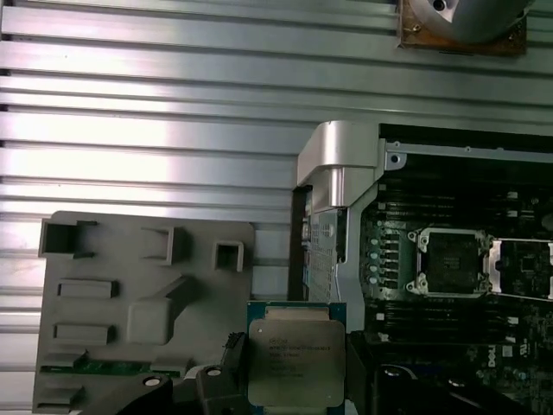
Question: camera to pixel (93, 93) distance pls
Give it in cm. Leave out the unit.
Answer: 37.9

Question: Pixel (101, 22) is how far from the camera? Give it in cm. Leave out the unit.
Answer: 38.4

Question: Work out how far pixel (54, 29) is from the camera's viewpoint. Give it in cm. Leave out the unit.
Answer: 38.1

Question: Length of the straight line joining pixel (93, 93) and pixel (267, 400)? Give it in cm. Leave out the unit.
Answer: 37.2

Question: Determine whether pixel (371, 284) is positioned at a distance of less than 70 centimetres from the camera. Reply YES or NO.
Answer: YES

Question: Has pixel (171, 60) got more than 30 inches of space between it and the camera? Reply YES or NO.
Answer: NO

